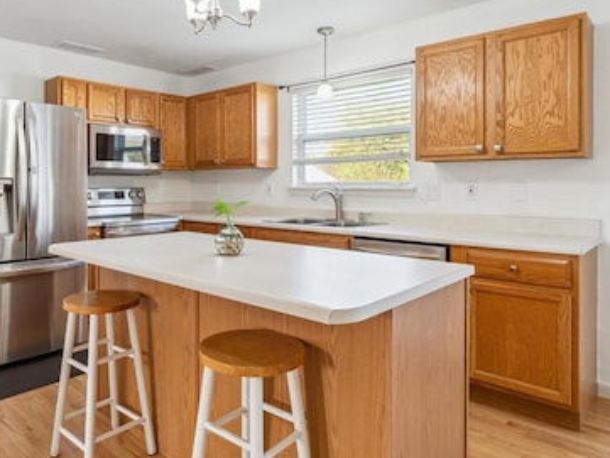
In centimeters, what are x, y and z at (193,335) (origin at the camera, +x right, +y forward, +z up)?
(-47, 202, -44)

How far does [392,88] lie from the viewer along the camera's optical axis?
3885 millimetres

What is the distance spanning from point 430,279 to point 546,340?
1464 millimetres

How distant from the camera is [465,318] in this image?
6.41 feet

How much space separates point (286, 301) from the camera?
1293 mm

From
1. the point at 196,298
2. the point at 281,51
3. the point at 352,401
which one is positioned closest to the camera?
the point at 352,401

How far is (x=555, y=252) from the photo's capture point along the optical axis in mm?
2637

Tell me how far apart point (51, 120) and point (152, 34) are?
3.50 feet

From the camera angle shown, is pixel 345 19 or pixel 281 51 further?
pixel 281 51

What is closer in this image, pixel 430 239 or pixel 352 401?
pixel 352 401

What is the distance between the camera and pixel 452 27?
349 centimetres

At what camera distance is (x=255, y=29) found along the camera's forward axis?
3667 millimetres

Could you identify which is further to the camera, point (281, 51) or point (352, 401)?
point (281, 51)

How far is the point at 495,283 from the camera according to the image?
2823mm

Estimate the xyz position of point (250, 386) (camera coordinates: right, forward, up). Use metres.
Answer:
(-0.17, 1.49, -0.47)

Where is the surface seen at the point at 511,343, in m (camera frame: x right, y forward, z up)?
(1.06, 2.80, -0.59)

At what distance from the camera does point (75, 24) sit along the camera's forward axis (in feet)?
10.9

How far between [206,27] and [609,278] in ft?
10.2

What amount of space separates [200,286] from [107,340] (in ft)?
3.31

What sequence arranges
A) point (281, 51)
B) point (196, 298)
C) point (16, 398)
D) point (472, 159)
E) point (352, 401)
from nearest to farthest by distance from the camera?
point (352, 401) → point (196, 298) → point (16, 398) → point (472, 159) → point (281, 51)

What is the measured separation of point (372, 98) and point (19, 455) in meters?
3.36

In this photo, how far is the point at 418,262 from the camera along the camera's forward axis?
6.18ft

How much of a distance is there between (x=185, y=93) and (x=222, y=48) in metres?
1.24
